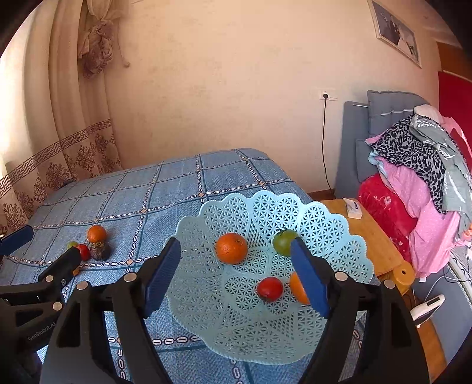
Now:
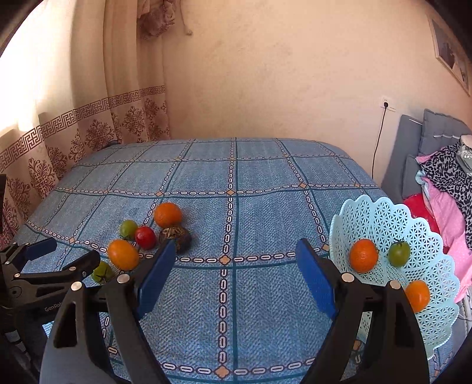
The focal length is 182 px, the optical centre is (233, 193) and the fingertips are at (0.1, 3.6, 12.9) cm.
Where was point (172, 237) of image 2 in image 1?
[95, 249]
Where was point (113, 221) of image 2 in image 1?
[65, 245]
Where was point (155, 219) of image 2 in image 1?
[88, 238]
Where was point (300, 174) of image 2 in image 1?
[202, 185]
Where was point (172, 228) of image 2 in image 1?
[96, 243]
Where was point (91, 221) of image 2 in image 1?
[52, 247]
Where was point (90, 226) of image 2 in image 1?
[51, 251]
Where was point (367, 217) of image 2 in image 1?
[244, 212]
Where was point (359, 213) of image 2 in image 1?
[231, 210]
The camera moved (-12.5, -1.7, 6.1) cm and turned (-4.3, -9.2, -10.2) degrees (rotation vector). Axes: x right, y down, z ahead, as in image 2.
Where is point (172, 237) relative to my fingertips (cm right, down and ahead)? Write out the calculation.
In image 1: (95, 249)
Lens distortion: too large to triangulate
Depth ~ 20.2 cm
Right of the camera ~ -7.3 cm
Down from the camera ~ 5.2 cm
From the fingertips = (right, down, depth) - fingertips = (-7.3, 5.2, 20.2) - (0.1, 3.6, 12.9) = (-7.4, 1.6, 7.3) cm
Would closing now pinch that exact spot? no
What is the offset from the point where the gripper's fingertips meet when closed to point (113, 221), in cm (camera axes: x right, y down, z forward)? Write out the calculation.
In image 1: (65, 245)
Lens distortion: too large to triangulate
Depth ~ 24.3 cm
Right of the camera ~ -19.4 cm
Down from the camera ~ 4.4 cm
From the fingertips = (right, down, depth) - fingertips = (-19.4, 4.4, 24.3) - (0.1, 3.6, 12.9) = (-19.5, 0.8, 11.4) cm
Would closing now pinch that exact spot? no
